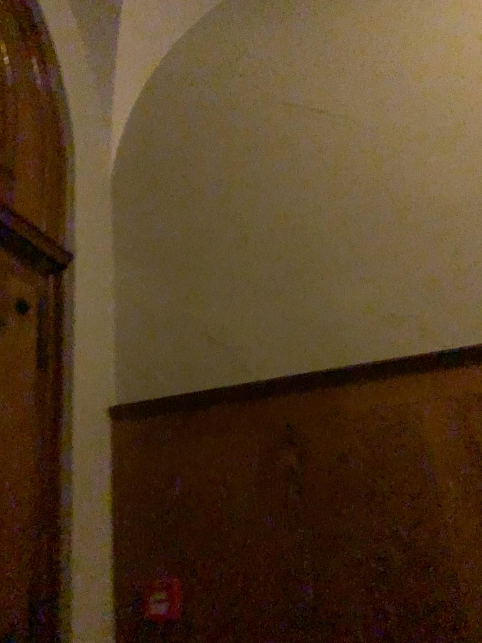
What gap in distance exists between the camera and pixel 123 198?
2760mm

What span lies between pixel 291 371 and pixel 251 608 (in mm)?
894

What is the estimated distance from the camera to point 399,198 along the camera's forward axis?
234cm

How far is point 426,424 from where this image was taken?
6.49ft

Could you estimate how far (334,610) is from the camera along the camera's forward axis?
73.3 inches

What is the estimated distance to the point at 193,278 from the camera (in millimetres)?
2494

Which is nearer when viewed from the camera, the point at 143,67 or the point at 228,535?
the point at 228,535

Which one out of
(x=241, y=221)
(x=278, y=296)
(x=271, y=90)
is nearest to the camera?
(x=278, y=296)

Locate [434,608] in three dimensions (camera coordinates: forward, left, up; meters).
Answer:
(1.79, -0.65, -0.98)

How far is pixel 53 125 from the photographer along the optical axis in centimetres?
243

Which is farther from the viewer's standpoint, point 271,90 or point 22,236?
point 271,90

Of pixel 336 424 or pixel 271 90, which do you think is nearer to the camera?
pixel 336 424

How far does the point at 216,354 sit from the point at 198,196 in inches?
32.1

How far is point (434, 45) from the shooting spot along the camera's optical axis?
2545 millimetres

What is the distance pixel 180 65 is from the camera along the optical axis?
295cm

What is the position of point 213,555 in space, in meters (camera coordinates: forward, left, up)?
(2.03, 0.10, -0.91)

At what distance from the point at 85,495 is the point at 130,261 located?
1114 millimetres

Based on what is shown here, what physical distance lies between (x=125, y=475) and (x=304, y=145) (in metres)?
1.70

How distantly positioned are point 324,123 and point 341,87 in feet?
0.69

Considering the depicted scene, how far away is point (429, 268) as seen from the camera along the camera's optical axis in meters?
2.20

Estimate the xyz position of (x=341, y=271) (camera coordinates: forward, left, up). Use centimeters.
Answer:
(231, -44, 19)

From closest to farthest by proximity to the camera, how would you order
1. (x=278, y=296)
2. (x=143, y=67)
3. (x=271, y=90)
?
(x=278, y=296), (x=271, y=90), (x=143, y=67)

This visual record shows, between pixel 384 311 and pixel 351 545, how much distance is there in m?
0.90
